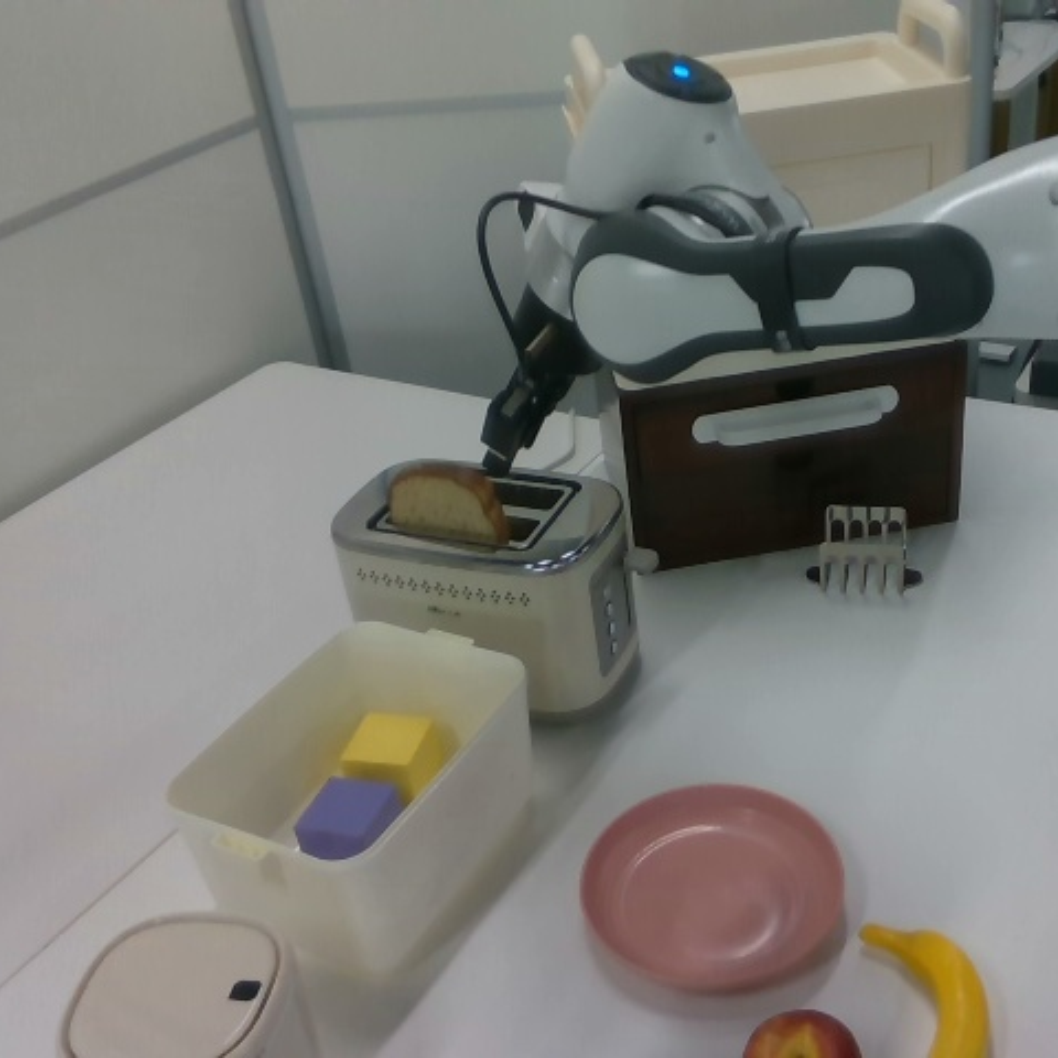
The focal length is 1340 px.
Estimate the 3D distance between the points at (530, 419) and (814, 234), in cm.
35.2
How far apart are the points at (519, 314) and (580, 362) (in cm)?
5.6
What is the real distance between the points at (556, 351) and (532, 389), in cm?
4.1
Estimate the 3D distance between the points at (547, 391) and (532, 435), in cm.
9.4
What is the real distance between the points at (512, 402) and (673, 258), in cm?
25.2
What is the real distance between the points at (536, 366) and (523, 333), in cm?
2.5
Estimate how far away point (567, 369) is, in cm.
96.4
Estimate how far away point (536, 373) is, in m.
0.969
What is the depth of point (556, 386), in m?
0.996
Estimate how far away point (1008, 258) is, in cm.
68.1
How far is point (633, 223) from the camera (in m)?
0.767
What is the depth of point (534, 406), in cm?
100.3
